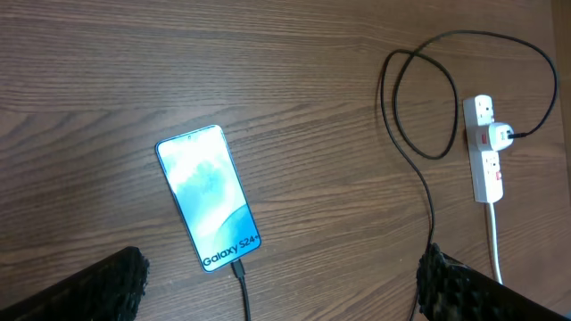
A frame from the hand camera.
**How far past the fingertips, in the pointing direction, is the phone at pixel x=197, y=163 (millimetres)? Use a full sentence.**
Measured along the approach axis, the fingertips are short of the phone at pixel x=197, y=163 by 221 millimetres.

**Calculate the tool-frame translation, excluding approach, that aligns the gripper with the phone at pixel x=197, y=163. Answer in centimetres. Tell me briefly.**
It's 9.9 centimetres left and 7.4 centimetres down.

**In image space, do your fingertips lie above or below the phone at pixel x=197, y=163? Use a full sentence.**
In the photo, the fingertips are below the phone at pixel x=197, y=163.

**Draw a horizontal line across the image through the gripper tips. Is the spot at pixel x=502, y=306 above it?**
No.

